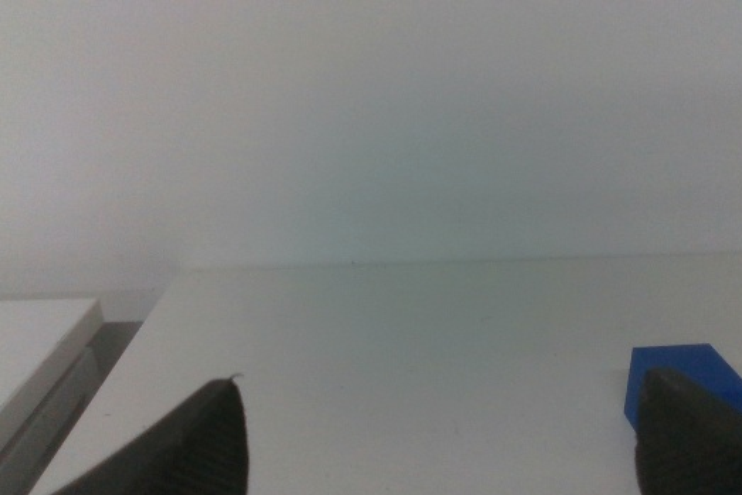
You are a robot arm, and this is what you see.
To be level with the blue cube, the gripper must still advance 24.1 centimetres.
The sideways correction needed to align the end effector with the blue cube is 16.5 centimetres right.
